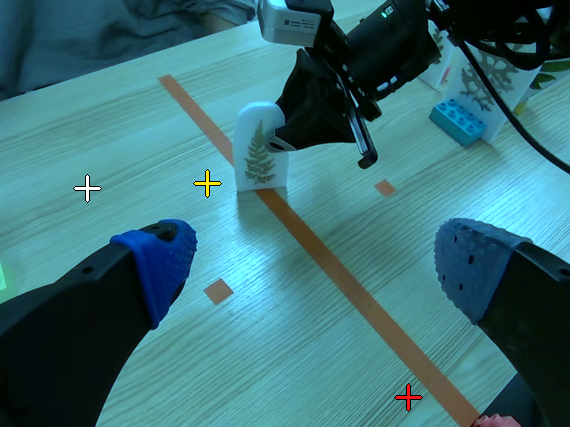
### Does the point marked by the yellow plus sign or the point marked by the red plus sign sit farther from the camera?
The point marked by the yellow plus sign.

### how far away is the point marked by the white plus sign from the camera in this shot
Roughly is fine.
38 cm.

